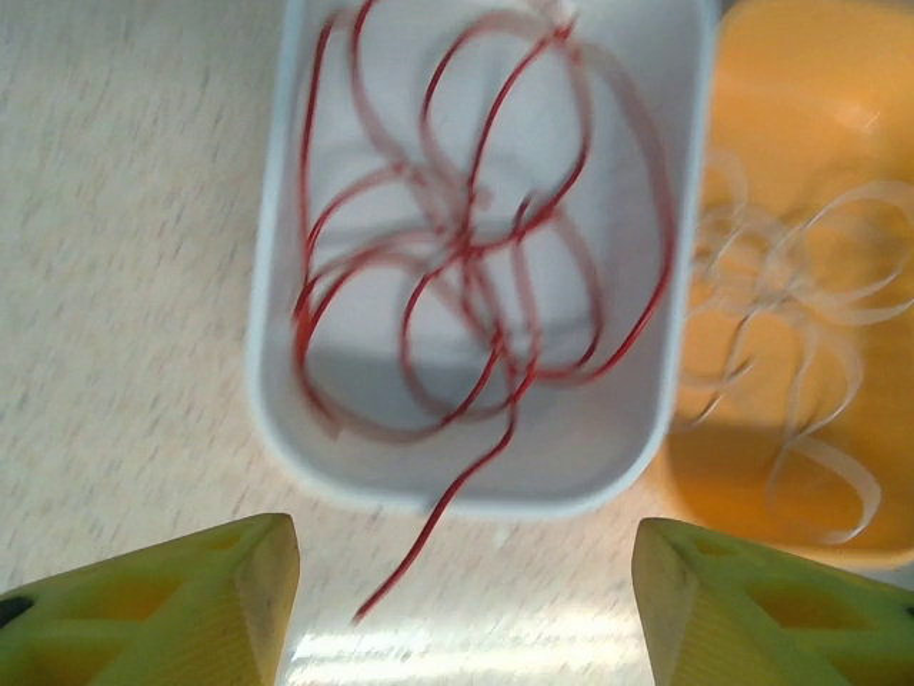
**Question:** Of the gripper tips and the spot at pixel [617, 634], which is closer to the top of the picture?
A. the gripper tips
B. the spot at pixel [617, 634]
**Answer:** A.

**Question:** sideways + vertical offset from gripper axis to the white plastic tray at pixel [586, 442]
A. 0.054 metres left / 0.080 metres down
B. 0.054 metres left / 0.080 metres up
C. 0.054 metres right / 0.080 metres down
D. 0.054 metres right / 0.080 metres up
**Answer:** C.

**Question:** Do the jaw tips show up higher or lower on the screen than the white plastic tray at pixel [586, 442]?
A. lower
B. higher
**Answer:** A.

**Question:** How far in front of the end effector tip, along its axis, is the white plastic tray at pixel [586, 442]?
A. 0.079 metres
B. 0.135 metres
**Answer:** B.

